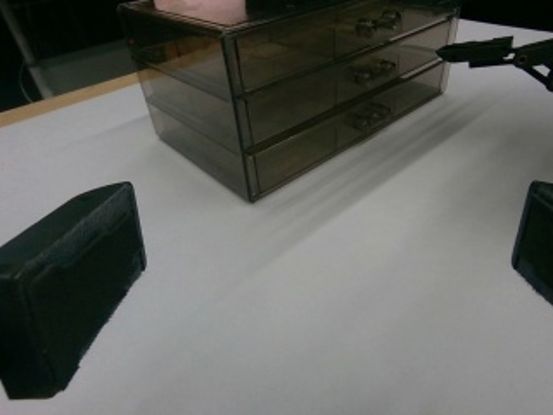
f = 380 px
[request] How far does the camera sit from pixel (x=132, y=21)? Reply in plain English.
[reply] 25 centimeters.
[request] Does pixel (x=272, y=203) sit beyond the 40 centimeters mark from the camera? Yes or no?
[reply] no
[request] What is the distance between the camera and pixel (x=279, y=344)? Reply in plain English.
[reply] Roughly 16 centimeters from the viewpoint.
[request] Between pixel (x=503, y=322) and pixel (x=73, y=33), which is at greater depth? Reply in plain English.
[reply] Pixel (x=73, y=33) is deeper.
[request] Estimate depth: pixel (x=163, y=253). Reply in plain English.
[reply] Roughly 22 centimeters from the viewpoint.
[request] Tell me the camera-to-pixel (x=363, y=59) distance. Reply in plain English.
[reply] 26 centimeters or so.
